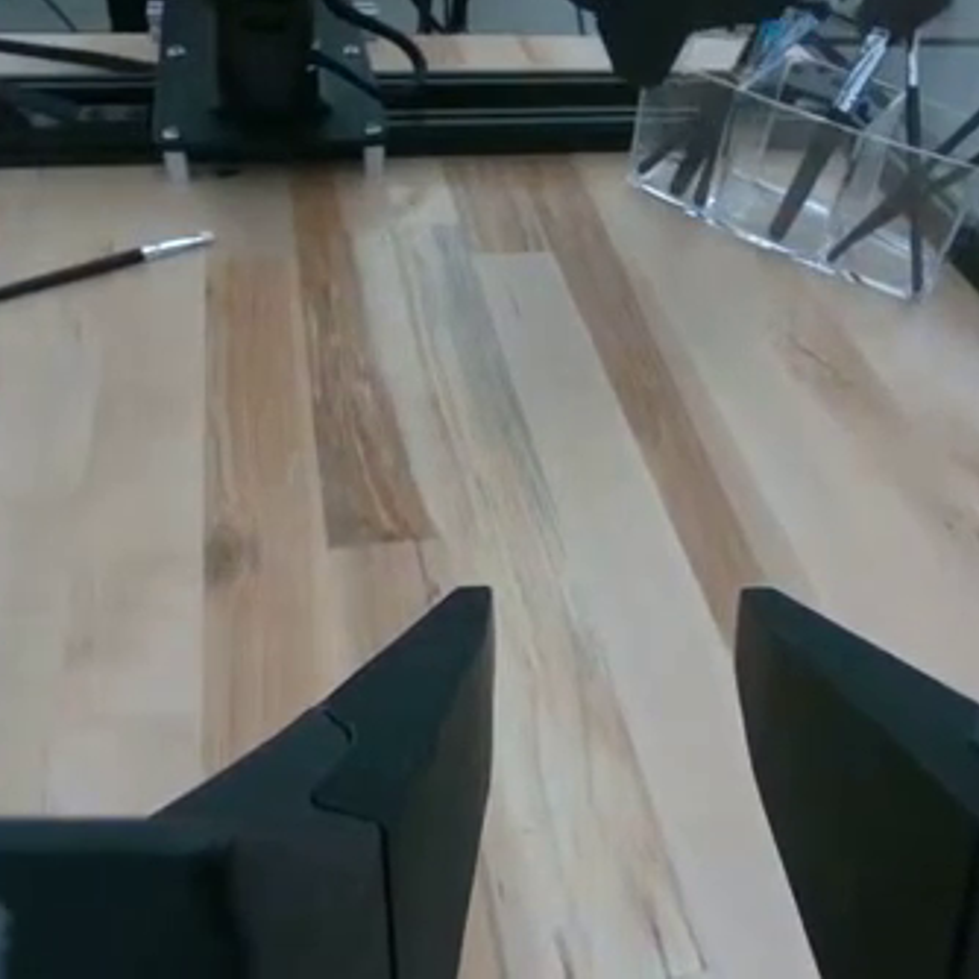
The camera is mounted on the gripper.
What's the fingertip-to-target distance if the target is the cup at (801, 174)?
~444 millimetres.

